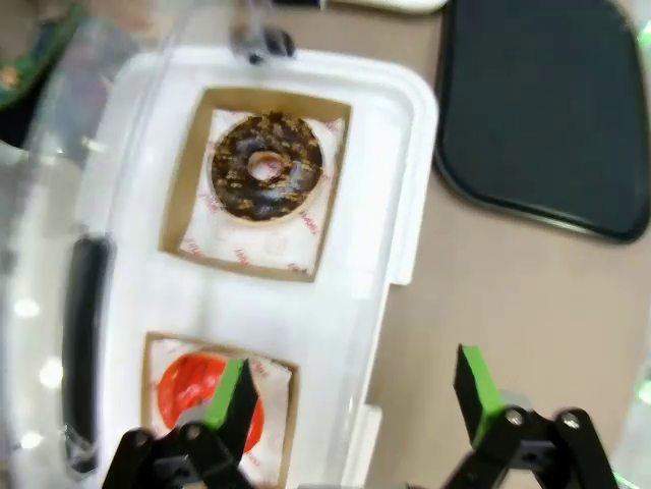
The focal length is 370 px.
Please tell me whether the red-glazed donut at (191, 393) or the big black tray at (549, 101) is farther from the camera.
A: the big black tray
B: the red-glazed donut
Answer:
A
What's the camera depth reading for pixel (596, 263)?
A: 64.3 centimeters
B: 30.0 centimeters
Answer:
B
Estimate how far from the lens pixel (137, 89) is.
A: 64.1 centimeters
B: 31.4 centimeters
C: 267.7 centimeters
D: 131.0 centimeters
Answer:
B
What is the Euclidean distance between the red-glazed donut at (191, 393) and the big black tray at (549, 101)?
A: 23.1 centimeters
B: 12.3 centimeters
C: 43.1 centimeters
D: 80.6 centimeters
Answer:
C
Give an estimate of the distance between pixel (137, 89) and pixel (392, 137).
A: 25.5 centimeters
B: 39.7 centimeters
Answer:
A
